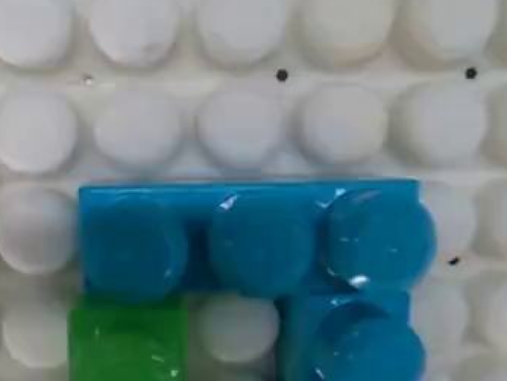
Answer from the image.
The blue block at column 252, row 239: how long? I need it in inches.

3.5 inches

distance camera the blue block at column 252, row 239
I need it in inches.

5.7 inches

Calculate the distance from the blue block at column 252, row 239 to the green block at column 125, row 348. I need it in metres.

0.042 metres

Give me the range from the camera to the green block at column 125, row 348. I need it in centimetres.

13.2 centimetres

